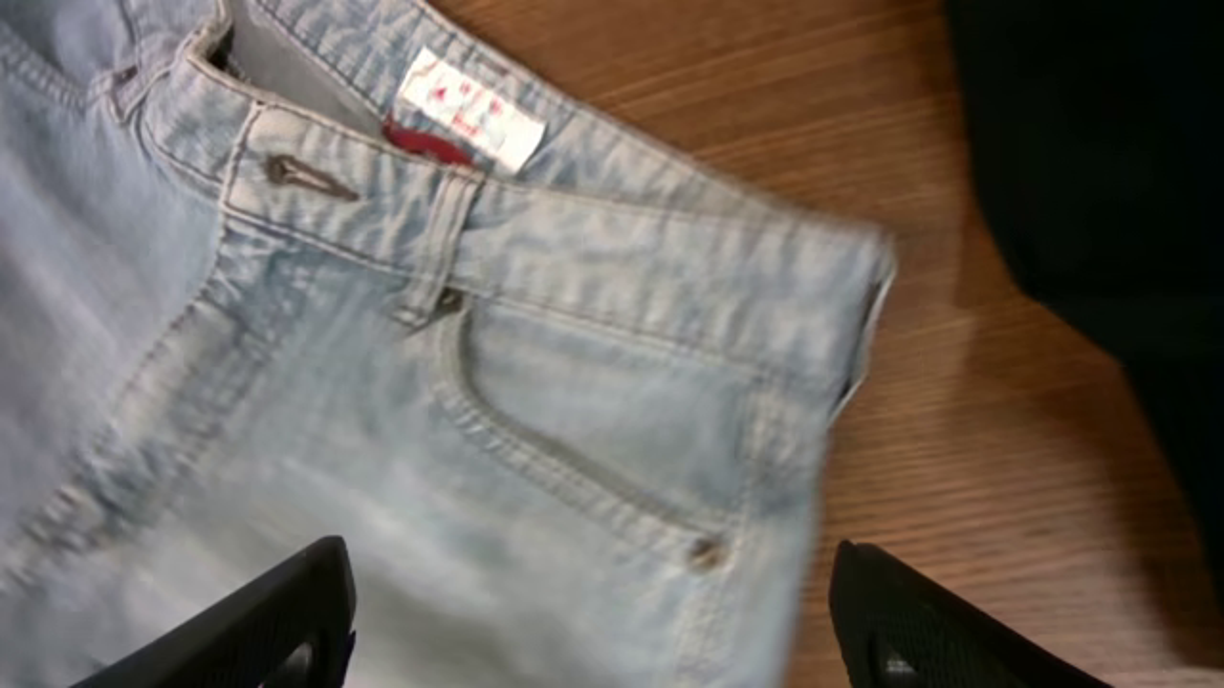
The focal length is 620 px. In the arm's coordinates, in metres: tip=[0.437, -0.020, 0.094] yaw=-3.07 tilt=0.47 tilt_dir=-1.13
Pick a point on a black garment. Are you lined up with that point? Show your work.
Black garment: pixel (1091, 73)
Spot straight below the gripper: (666, 456)
Error right in the picture: about 0.104 m
Error up in the picture: about 0.101 m
Picture right, in the arm's axes = (cos(yaw), sin(yaw)) = (cos(-3.07), sin(-3.07)) = (-0.997, -0.072)
Picture up, in the arm's axes = (-sin(yaw), cos(yaw)) = (0.072, -0.997)
Move = error right * picture right + error up * picture up = 0.104 * (-0.997, -0.072) + 0.101 * (0.072, -0.997) = (-0.096, -0.108) m
Goal = tip + move = (0.437, -0.020) + (-0.096, -0.108) = (0.341, -0.128) m
Length of the move = sqrt((-0.096)^2 + (-0.108)^2) = 0.144 m
Lined up (within 0.02 m)? 0.144 >= 0.02, so no
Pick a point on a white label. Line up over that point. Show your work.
White label: pixel (456, 102)
Spot straight below the gripper: (666, 456)
Error right in the picture: about -0.072 m
Error up in the picture: about 0.117 m
Picture right, in the arm's axes = (cos(yaw), sin(yaw)) = (cos(-3.07), sin(-3.07)) = (-0.997, -0.072)
Picture up, in the arm's axes = (-sin(yaw), cos(yaw)) = (0.072, -0.997)
Move = error right * picture right + error up * picture up = -0.072 * (-0.997, -0.072) + 0.117 * (0.072, -0.997) = (0.080, -0.111) m
Goal = tip + move = (0.437, -0.020) + (0.080, -0.111) = (0.517, -0.131) m
Length of the move = sqrt(0.080^2 + (-0.111)^2) = 0.137 m
Lined up to begin with (within 0.02 m)? 0.137 >= 0.02, so no
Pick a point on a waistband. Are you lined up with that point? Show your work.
Waistband: pixel (614, 239)
Spot straight below the gripper: (666, 456)
Error right in the picture: about -0.016 m
Error up in the picture: about 0.068 m
Picture right, in the arm's axes = (cos(yaw), sin(yaw)) = (cos(-3.07), sin(-3.07)) = (-0.997, -0.072)
Picture up, in the arm's axes = (-sin(yaw), cos(yaw)) = (0.072, -0.997)
Move = error right * picture right + error up * picture up = -0.016 * (-0.997, -0.072) + 0.068 * (0.072, -0.997) = (0.021, -0.067) m
Goal = tip + move = (0.437, -0.020) + (0.021, -0.067) = (0.458, -0.087) m
Length of the move = sqrt(0.021^2 + (-0.067)^2) = 0.070 m
Lined up (within 0.02 m)? 0.070 >= 0.02, so no
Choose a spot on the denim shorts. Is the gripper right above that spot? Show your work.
Denim shorts: pixel (494, 365)
Spot straight below the gripper: (666, 456)
Error right in the picture: about -0.058 m
Error up in the picture: about 0.027 m
Picture right, in the arm's axes = (cos(yaw), sin(yaw)) = (cos(-3.07), sin(-3.07)) = (-0.997, -0.072)
Picture up, in the arm's axes = (-sin(yaw), cos(yaw)) = (0.072, -0.997)
Move = error right * picture right + error up * picture up = -0.058 * (-0.997, -0.072) + 0.027 * (0.072, -0.997) = (0.060, -0.023) m
Goal = tip + move = (0.437, -0.020) + (0.060, -0.023) = (0.497, -0.043) m
Length of the move = sqrt(0.060^2 + (-0.023)^2) = 0.064 m
Lined up (within 0.02 m)? 0.064 >= 0.02, so no
